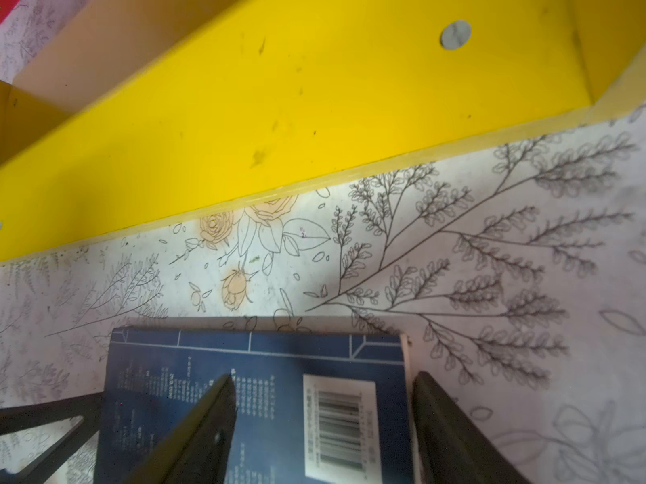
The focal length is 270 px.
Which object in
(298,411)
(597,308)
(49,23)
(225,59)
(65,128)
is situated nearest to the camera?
(597,308)

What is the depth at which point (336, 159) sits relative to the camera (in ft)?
0.356

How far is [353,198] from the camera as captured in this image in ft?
0.383

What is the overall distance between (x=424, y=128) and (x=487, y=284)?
55mm

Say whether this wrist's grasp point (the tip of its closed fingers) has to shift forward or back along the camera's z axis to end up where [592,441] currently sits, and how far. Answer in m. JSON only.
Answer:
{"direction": "back", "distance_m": 0.018}

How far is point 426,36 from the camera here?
0.096 m

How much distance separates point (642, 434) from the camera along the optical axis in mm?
73

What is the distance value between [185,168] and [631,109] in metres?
0.181

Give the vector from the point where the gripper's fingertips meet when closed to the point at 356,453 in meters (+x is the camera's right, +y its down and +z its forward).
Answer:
(0.012, 0.021, 0.001)

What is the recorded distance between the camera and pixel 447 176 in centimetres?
10.0

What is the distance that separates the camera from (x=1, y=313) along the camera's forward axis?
0.289 metres

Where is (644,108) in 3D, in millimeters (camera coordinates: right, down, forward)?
(93, -36, 78)

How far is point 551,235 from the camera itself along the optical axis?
0.085 metres

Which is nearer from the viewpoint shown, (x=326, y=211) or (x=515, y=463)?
(x=515, y=463)

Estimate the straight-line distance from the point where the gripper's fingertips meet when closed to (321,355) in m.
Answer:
0.014

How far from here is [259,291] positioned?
13.6 cm

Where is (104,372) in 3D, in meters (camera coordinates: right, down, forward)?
(-0.152, 0.085, 0.191)

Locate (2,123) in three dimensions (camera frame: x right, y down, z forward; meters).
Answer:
(-0.368, -0.128, 0.310)

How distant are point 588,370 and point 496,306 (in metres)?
0.027

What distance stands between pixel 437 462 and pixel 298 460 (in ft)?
0.173

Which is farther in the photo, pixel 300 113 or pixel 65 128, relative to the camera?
pixel 65 128

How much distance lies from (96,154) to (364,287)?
0.221m

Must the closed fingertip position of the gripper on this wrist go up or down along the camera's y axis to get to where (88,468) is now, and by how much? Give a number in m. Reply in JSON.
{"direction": "down", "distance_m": 0.097}

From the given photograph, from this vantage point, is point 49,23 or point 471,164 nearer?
point 471,164

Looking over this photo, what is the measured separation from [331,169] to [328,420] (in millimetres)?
90

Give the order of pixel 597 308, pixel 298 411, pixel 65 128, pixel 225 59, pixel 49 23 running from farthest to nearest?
pixel 49 23
pixel 65 128
pixel 225 59
pixel 298 411
pixel 597 308

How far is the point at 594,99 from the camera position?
7.3 centimetres
